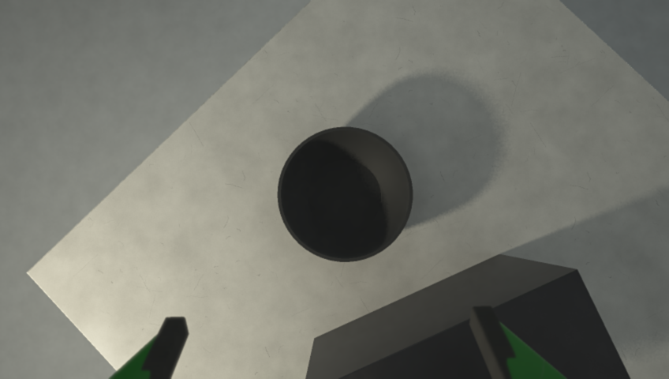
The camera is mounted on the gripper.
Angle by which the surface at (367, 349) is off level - 90 degrees
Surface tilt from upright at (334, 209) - 90 degrees
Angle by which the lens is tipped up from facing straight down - 4 degrees
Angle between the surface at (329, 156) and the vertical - 47 degrees
